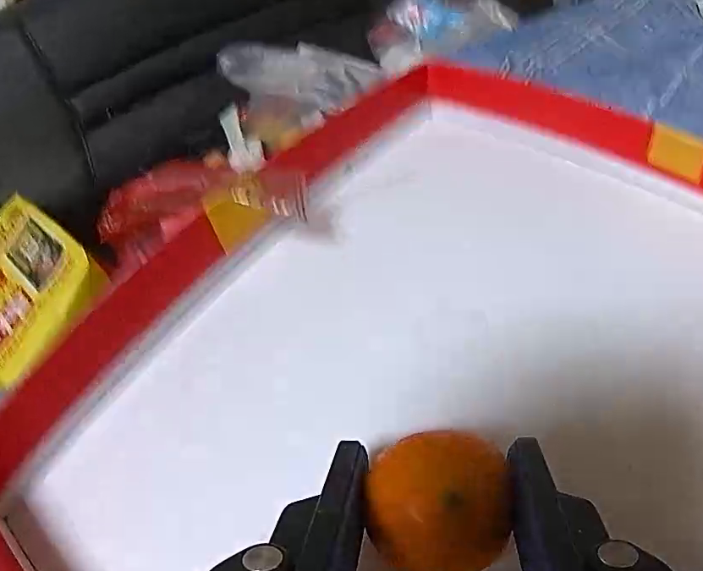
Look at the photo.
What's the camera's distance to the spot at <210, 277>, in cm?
roughly 17.8 cm
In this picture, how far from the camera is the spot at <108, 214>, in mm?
roughly 634 mm
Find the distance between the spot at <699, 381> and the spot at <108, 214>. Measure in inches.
roughly 26.5 in
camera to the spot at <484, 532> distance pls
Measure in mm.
roughly 92 mm
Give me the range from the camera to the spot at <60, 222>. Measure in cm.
roughly 80.3 cm
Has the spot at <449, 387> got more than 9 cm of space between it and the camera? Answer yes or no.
yes
